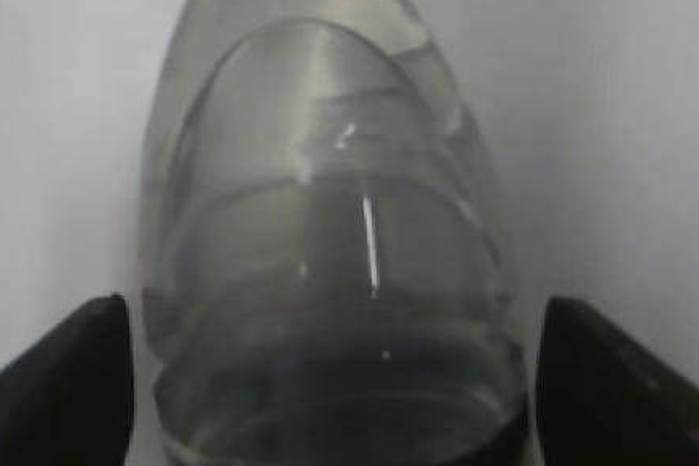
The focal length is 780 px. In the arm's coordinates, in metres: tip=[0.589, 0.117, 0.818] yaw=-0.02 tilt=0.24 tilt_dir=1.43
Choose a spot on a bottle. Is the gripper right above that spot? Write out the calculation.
Bottle: at (327, 283)
Where the gripper would land: (326, 307)
Offset right in the image ≈ 0.001 m
Offset up in the image ≈ 0.004 m
Image right, in the arm's axes = (cos(yaw), sin(yaw)) = (cos(-0.02), sin(-0.02)) = (1.000, -0.020)
Image up, in the arm's axes = (-sin(yaw), cos(yaw)) = (0.020, 1.000)
Move = offset right × image right + offset up × image up = 0.001 × (1.000, -0.020) + 0.004 × (0.020, 1.000) = (0.001, 0.004) m
Goal = tip + move = (0.589, 0.117) + (0.001, 0.004) = (0.590, 0.121) m
Distance to move = √(0.001² + 0.004²) = 0.004 m
Lined up (within 0.02 m)? 0.004 < 0.02, so yes
